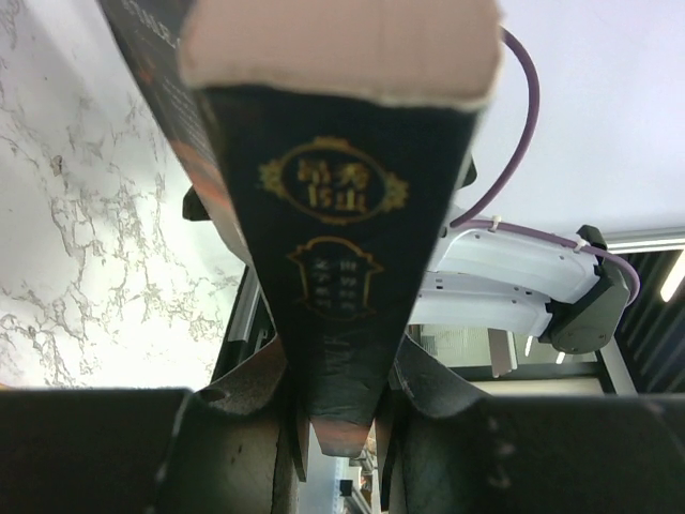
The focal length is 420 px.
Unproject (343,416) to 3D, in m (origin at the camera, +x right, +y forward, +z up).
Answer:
(-0.002, 0.111, -0.042)

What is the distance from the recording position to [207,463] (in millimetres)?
34

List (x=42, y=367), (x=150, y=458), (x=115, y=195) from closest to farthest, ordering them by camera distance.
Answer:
1. (x=150, y=458)
2. (x=42, y=367)
3. (x=115, y=195)

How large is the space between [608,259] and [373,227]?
17.76 inches

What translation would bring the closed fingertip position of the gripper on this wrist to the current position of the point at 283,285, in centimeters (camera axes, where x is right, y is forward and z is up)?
(-0.8, -8.6, 1.5)

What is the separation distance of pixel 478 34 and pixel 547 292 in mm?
458

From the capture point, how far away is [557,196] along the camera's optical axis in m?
0.765

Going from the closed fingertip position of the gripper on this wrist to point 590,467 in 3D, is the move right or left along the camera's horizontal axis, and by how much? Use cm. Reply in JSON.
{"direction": "right", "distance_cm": 1.9}

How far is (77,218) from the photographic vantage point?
9.96 inches

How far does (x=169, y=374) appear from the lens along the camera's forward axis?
1.084 feet

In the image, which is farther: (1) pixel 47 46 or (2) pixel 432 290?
(2) pixel 432 290

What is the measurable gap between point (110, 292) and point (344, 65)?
0.941ft

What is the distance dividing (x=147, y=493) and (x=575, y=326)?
1.627 ft

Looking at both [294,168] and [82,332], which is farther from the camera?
[82,332]

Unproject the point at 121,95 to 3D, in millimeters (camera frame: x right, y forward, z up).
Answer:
(-164, 300, 117)

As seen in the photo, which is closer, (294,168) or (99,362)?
(294,168)

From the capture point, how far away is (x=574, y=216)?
0.798 meters

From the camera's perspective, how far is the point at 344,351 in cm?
7.9

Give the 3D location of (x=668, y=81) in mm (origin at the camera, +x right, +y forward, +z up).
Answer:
(460, 597, 254)

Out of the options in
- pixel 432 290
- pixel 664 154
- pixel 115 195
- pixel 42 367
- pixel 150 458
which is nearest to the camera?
pixel 150 458

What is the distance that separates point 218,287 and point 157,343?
0.357 feet

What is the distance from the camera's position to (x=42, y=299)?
0.225 m

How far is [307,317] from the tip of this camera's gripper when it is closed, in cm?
8.1

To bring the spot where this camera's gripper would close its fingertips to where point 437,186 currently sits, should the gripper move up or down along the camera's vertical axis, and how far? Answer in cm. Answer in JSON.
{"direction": "up", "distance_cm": 2.7}

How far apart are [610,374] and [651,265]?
1039 millimetres

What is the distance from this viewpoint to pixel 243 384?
0.255ft

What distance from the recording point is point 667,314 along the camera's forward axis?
10.345ft
